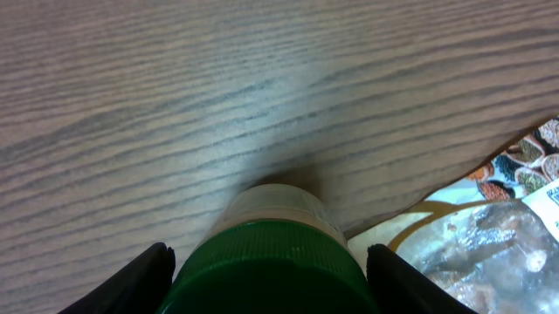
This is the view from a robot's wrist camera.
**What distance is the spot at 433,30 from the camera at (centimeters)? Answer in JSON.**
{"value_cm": 16.9}

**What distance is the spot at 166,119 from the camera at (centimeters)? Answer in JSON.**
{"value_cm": 17.4}

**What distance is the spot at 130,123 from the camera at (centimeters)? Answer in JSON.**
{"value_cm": 17.4}

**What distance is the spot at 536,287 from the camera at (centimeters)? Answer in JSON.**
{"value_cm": 15.2}

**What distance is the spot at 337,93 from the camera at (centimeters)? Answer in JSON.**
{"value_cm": 17.2}

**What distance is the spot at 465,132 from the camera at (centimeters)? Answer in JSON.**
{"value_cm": 17.1}

